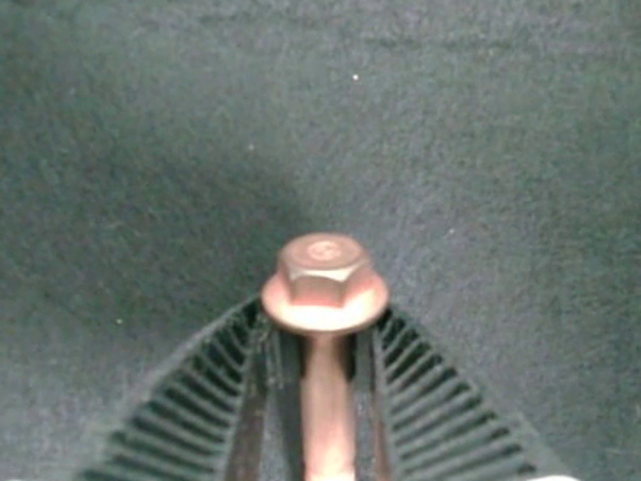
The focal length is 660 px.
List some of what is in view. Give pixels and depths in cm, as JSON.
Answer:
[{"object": "bolt", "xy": [327, 283], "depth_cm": 10.6}]

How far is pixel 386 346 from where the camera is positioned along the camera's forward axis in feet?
0.353

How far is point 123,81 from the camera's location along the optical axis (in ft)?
0.446

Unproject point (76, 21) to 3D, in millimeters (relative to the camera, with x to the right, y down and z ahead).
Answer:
(-49, -44, 136)

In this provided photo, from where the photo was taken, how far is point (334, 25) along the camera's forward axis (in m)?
0.133

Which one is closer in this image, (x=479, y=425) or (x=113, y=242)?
(x=479, y=425)

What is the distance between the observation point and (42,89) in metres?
0.137

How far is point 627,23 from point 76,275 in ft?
0.404

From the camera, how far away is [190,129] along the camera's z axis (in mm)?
135

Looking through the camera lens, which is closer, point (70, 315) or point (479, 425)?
point (479, 425)

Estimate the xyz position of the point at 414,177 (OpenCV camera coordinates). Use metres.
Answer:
(0.019, -0.013, 0.133)

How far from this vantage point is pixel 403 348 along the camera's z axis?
10.7cm

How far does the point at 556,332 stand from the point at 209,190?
0.251 feet

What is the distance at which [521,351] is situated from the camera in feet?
0.440

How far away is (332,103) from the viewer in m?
0.133

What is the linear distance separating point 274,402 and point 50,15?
0.091 metres

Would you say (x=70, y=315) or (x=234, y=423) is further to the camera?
(x=70, y=315)
